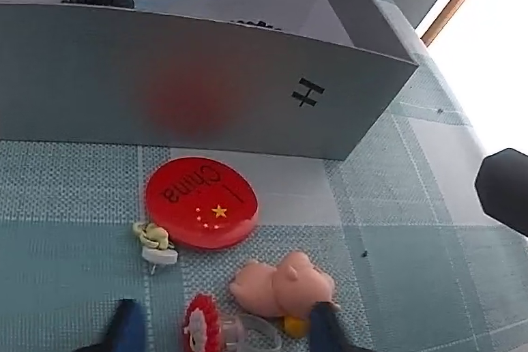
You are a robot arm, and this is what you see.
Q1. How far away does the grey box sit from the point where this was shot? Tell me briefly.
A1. Estimated at 117mm.

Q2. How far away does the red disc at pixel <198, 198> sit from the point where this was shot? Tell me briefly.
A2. Estimated at 152mm.

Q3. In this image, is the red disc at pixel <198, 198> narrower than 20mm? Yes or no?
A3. no

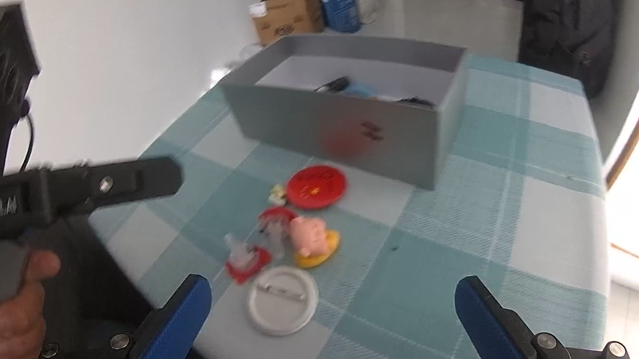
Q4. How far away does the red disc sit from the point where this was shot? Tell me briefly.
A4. Estimated at 198mm.

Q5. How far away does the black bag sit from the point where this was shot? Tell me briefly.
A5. Estimated at 313mm.

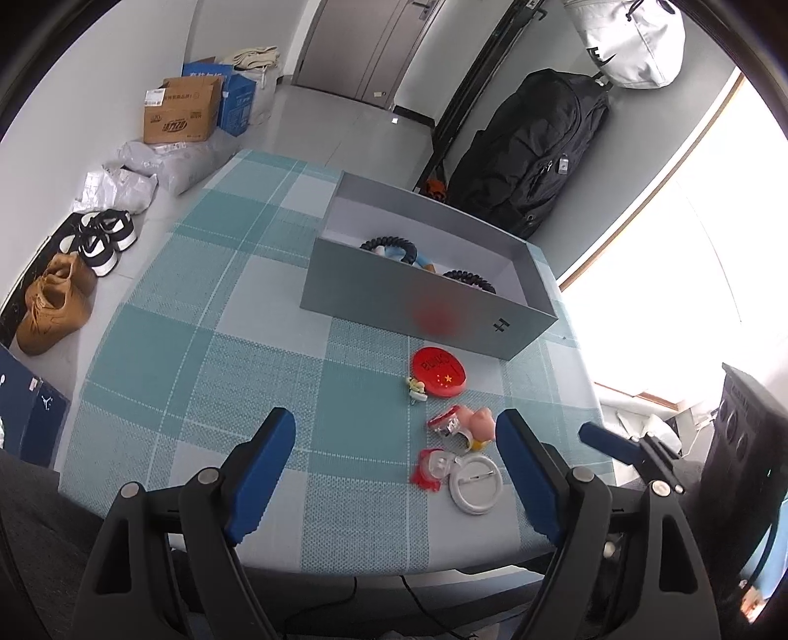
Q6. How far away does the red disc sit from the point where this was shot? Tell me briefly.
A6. Estimated at 208mm.

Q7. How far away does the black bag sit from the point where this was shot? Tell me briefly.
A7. Estimated at 490mm.

